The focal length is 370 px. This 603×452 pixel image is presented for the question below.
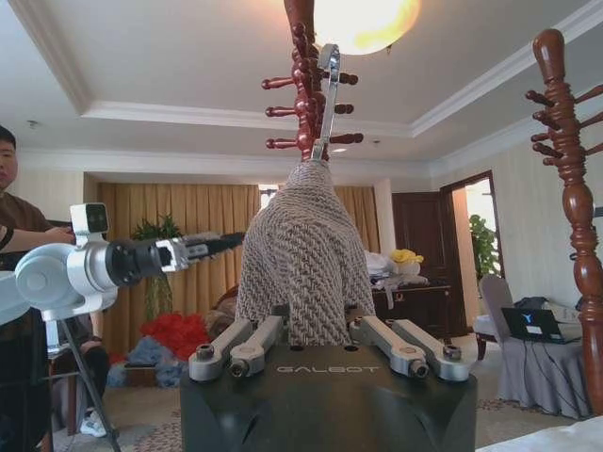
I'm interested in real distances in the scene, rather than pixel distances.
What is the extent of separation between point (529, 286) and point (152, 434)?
13.027 ft

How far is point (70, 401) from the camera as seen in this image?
253.8 centimetres

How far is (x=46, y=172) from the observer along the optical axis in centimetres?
409.1

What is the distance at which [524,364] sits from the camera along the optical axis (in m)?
2.511

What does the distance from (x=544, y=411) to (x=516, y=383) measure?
20.9 centimetres

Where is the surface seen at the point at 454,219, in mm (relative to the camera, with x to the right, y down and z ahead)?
(2269, -127, 5305)

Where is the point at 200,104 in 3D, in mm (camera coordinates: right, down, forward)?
(-924, -1179, 3500)

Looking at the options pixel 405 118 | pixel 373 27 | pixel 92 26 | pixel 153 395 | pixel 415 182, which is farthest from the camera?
pixel 415 182

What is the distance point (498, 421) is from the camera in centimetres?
233.4

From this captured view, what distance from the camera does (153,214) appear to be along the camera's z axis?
4.908 metres

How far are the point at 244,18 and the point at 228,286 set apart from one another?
3.557 m

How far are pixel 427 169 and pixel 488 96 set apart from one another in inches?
87.76

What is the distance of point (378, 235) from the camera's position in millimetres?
5520

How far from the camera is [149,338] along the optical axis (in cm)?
388.9

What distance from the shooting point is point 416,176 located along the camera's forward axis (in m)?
5.439

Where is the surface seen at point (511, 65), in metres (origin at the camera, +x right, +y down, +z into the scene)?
(1.747, -1.336, 2.983)

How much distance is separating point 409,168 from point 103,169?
4.074 m

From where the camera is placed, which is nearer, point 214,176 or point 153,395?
point 153,395

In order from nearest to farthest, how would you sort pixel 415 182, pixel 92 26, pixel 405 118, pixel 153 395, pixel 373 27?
pixel 373 27 → pixel 92 26 → pixel 153 395 → pixel 405 118 → pixel 415 182

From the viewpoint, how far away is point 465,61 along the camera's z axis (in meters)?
2.977

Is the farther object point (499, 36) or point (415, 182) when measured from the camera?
point (415, 182)

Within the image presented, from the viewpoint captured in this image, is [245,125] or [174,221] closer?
[245,125]

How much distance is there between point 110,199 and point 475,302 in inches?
202.35
